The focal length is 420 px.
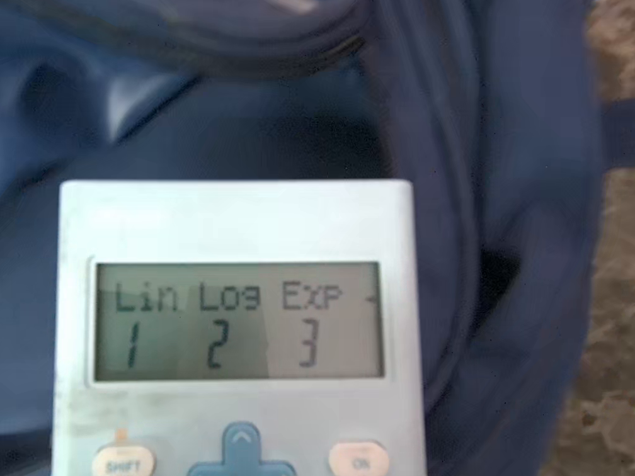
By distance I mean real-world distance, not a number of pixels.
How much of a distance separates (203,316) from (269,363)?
16 mm

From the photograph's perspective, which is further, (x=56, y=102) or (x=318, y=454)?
(x=56, y=102)

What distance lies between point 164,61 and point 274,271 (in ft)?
0.223

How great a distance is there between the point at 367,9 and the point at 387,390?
9.4cm

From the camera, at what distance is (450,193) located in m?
0.119

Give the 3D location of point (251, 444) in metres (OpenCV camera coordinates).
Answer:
(-0.013, 0.037, 0.077)

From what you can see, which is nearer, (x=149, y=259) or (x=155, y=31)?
(x=149, y=259)

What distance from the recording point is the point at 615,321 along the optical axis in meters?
0.170

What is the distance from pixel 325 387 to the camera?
0.269ft

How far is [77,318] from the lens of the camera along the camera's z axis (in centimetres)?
7.6

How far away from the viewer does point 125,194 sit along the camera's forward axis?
8.2cm

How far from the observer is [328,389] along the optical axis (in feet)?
0.269

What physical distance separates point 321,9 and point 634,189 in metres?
0.131

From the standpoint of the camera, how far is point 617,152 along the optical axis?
181 millimetres

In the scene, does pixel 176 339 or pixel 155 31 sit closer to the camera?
pixel 176 339

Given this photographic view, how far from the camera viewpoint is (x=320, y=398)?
0.081m

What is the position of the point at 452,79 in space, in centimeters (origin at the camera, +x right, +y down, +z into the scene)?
(3.5, -4.0, 12.9)
